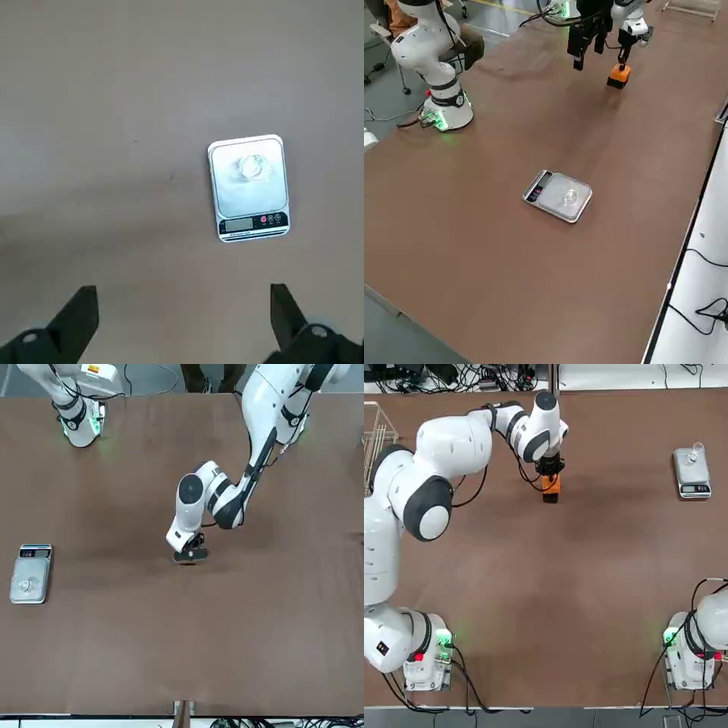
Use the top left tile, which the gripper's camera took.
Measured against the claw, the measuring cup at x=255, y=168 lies right.
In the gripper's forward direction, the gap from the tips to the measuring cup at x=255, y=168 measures 41.1 cm.
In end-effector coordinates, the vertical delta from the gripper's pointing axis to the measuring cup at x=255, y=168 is 3.7 cm up.
